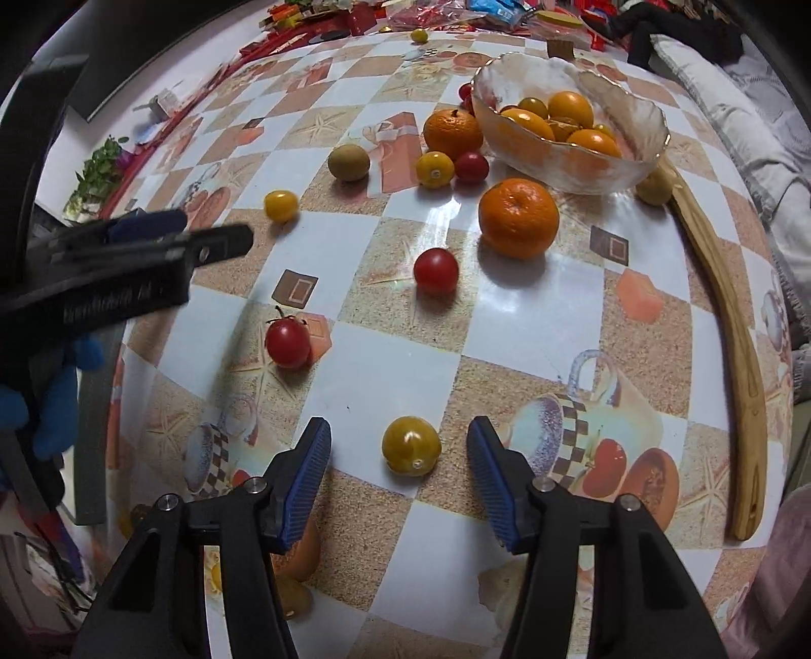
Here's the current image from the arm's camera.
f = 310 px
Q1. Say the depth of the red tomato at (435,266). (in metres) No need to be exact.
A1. 0.13

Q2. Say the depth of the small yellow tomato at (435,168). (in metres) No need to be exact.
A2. 0.15

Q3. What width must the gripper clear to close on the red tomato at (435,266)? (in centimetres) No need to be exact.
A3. 2

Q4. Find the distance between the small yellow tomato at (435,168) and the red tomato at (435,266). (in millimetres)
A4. 64

